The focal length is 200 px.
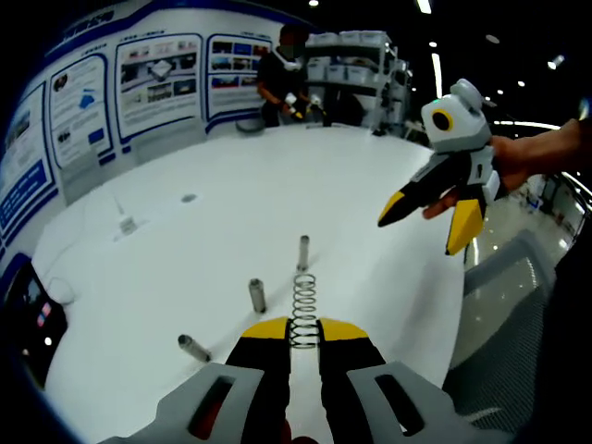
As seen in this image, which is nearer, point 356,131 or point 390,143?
point 390,143

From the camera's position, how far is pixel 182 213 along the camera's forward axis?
376mm

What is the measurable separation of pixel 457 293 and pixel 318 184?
1.342 feet

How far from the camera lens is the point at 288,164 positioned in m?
0.618

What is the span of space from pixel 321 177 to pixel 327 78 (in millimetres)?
2391

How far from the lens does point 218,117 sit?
6.219 feet

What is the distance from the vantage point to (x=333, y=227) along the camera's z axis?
1.188 feet

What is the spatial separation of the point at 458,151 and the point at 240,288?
1.052 ft

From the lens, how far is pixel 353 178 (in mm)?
559

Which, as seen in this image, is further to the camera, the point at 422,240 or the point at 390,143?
the point at 390,143

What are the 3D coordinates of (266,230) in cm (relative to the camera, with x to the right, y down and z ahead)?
(-5.7, 0.7, 34.5)

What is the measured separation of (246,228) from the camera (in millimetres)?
346

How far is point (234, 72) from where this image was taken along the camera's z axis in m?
1.689

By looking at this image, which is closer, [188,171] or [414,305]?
[414,305]

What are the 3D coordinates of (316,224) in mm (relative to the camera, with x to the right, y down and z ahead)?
(33, -5, 368)

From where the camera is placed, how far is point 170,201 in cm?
41.5

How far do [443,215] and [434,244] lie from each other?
164 mm

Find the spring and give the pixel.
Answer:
(304, 310)
